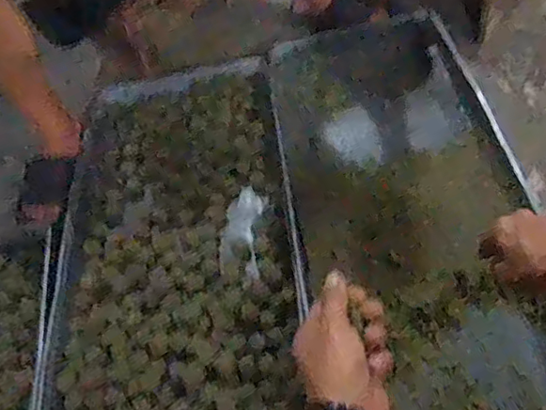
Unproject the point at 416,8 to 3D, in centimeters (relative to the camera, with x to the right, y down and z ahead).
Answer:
(30.2, -41.2, 107.9)

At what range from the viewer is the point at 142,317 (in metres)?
0.90

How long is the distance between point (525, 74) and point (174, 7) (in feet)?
2.54

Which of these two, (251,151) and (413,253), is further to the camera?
(251,151)

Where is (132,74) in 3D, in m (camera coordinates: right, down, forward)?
(-0.302, -0.290, 1.215)

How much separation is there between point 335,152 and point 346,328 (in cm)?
61.3

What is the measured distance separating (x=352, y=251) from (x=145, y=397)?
0.36 m

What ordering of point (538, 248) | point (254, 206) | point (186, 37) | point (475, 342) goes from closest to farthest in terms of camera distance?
1. point (538, 248)
2. point (475, 342)
3. point (254, 206)
4. point (186, 37)

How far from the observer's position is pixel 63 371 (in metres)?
0.86

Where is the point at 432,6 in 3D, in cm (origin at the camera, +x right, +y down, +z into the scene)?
(33.3, -41.5, 106.7)

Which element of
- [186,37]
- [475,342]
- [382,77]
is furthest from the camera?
[186,37]

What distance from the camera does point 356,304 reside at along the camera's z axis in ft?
1.49

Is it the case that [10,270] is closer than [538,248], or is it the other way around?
[538,248]

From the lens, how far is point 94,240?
0.99 meters

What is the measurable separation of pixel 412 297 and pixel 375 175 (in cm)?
24.2

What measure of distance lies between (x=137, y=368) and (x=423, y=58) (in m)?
0.75

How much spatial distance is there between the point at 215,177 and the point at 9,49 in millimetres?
394

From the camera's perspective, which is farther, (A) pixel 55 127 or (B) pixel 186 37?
(B) pixel 186 37

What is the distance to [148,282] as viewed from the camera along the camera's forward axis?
3.047 feet

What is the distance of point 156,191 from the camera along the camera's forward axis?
40.46 inches

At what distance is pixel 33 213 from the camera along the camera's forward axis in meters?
1.04

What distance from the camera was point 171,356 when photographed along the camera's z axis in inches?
33.66

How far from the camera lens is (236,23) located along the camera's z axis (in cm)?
126.3
